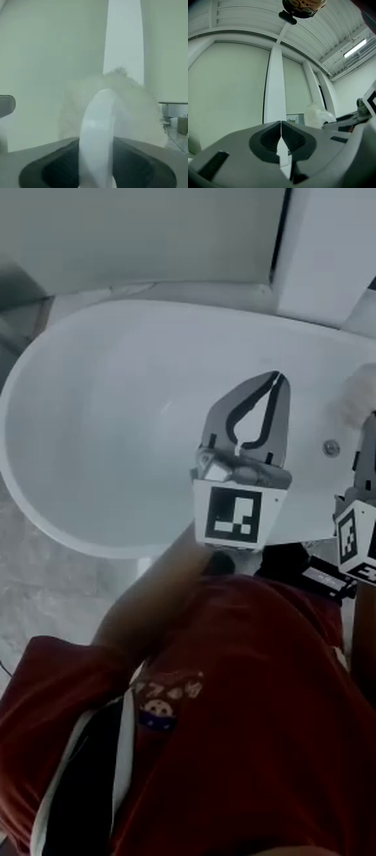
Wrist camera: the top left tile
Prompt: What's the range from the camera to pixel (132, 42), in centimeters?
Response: Close to 56.0 cm.

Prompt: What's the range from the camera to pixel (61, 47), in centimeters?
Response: Close to 81.7 cm.

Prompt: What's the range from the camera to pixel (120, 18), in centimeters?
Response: Close to 57.2 cm.

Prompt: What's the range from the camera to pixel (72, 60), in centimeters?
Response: Close to 79.7 cm.

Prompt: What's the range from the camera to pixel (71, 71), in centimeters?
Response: Close to 79.6 cm.

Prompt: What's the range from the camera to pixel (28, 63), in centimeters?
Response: Close to 86.7 cm.

